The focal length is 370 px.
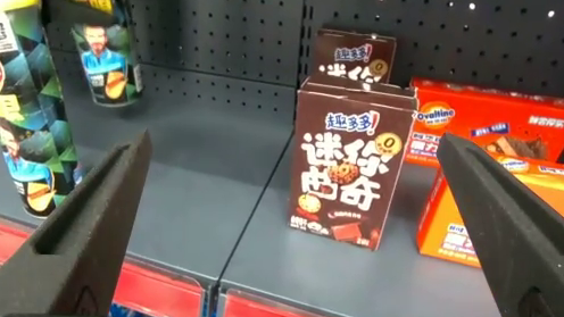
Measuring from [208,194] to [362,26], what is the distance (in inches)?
10.41

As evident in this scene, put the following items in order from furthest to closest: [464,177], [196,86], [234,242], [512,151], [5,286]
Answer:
[196,86] → [512,151] → [234,242] → [464,177] → [5,286]

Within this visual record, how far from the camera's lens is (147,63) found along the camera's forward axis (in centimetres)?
54.7

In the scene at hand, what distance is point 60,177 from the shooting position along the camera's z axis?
348 mm

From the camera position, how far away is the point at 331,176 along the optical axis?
319 mm

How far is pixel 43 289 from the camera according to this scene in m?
0.066

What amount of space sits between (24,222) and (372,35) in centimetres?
41.1

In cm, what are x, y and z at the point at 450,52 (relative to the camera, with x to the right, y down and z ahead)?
(19.3, -12.1, 42.9)

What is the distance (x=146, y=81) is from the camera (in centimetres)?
56.2

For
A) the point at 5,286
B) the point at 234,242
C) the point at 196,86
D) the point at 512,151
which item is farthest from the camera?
the point at 196,86

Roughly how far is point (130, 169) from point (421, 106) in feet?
1.270

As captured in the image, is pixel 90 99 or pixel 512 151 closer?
pixel 512 151

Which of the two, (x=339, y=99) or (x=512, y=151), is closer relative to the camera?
(x=339, y=99)

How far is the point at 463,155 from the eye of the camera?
11.1 cm

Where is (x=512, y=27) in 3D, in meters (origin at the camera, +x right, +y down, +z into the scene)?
(0.244, -0.139, 0.397)

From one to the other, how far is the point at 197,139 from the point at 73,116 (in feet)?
0.640

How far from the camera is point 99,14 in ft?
1.418

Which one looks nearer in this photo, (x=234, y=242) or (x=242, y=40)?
(x=234, y=242)

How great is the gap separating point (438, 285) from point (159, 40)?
1.504ft

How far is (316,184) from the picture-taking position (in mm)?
328

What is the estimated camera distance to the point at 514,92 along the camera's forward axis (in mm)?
429

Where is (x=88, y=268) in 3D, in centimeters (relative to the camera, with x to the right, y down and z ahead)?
(-4.1, 2.3, 7.6)
